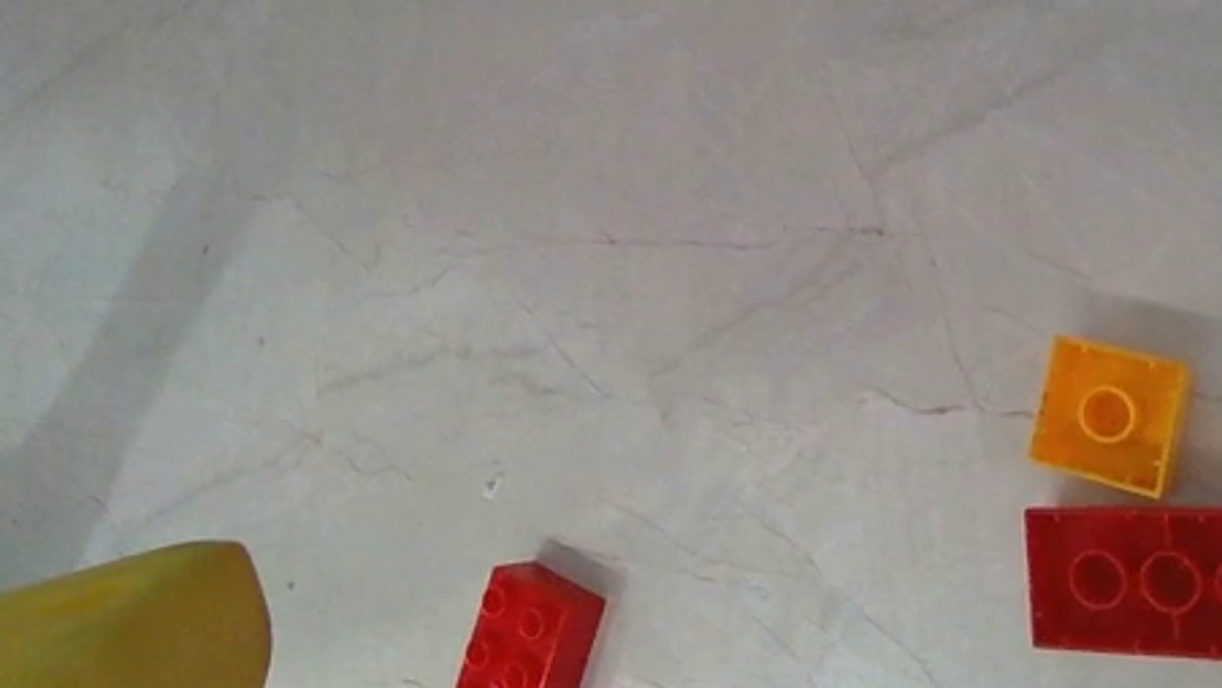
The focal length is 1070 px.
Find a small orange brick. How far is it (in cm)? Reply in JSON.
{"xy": [1109, 415], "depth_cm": 25.3}
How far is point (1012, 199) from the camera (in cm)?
29.6
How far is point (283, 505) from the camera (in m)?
0.402
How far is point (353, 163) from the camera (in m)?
0.425
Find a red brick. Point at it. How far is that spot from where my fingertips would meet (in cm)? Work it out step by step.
Where the fingertips would meet: pixel (787, 594), depth ~ 9.3 cm
Red brick: pixel (1171, 583), depth ~ 23.8 cm
Forward = object depth - fingertip depth = 23.8 - 9.3 = 14.5 cm
Right of the fingertips ~ 8.9 cm
Down from the fingertips ~ 5.3 cm
Straight-line distance = sqrt(forward**2 + right**2 + down**2) = sqrt(14.5**2 + 8.9**2 + 5.3**2) = 17.8 cm
